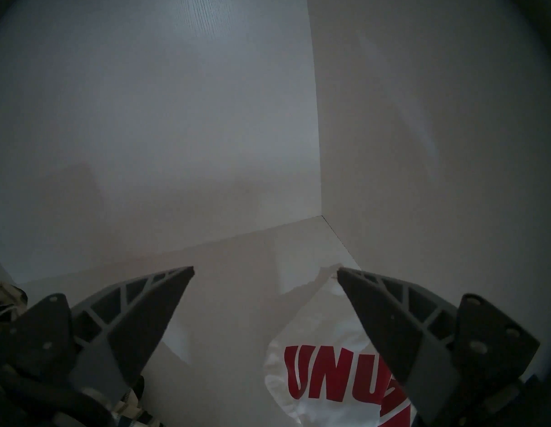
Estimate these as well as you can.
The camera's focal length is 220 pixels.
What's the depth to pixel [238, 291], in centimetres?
It's 40.8 centimetres away.
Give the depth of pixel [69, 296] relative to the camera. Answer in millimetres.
Approximately 434 millimetres.
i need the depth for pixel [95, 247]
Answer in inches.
Estimated at 18.8 inches.
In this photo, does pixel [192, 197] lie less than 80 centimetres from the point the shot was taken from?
Yes.
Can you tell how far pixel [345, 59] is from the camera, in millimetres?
I'd estimate 285 millimetres.
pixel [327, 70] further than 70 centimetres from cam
No.
